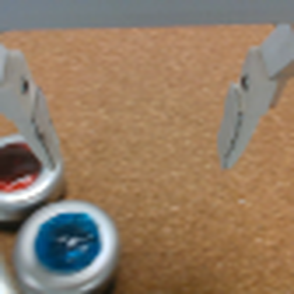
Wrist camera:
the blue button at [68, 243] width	4 cm
